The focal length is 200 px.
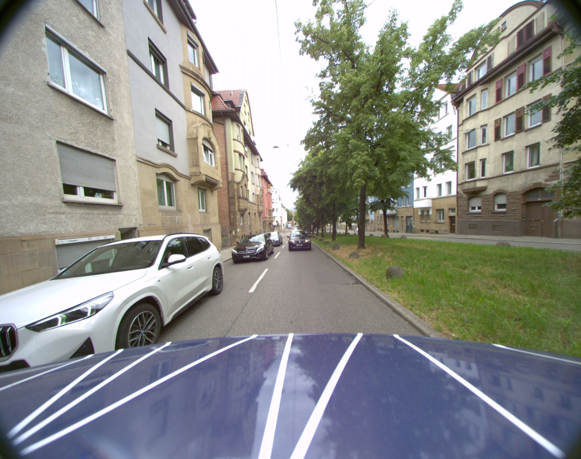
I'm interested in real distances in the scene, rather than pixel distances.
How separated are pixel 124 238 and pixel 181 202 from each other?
4.00m

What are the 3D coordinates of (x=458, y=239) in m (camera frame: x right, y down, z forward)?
(16.12, 0.77, 19.77)

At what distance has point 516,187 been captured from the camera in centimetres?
1696

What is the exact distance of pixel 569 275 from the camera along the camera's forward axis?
4637mm

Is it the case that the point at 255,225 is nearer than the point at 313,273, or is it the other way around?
the point at 313,273

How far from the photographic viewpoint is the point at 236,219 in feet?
73.6

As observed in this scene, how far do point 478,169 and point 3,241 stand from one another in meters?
29.6

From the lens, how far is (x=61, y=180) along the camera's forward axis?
19.5ft

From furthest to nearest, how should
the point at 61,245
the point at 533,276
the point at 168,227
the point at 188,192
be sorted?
the point at 188,192 → the point at 168,227 → the point at 61,245 → the point at 533,276

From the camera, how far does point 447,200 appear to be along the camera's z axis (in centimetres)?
2476

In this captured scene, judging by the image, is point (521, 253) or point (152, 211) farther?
point (152, 211)

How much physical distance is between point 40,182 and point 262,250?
7.47m

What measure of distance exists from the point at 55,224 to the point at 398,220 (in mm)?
41525

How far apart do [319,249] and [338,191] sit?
4600mm

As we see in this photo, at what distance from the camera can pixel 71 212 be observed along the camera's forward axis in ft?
19.8

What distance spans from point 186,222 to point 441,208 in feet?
94.4

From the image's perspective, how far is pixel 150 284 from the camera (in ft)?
9.82

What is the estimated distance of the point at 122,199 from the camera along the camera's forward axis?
787cm

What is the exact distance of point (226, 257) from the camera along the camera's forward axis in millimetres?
13457

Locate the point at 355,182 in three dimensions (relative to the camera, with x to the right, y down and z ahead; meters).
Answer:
(2.20, -1.70, 7.01)

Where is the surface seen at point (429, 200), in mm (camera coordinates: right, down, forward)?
(18424, -4201, 27362)

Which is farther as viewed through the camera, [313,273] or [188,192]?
[188,192]

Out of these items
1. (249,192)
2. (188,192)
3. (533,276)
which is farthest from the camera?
(249,192)
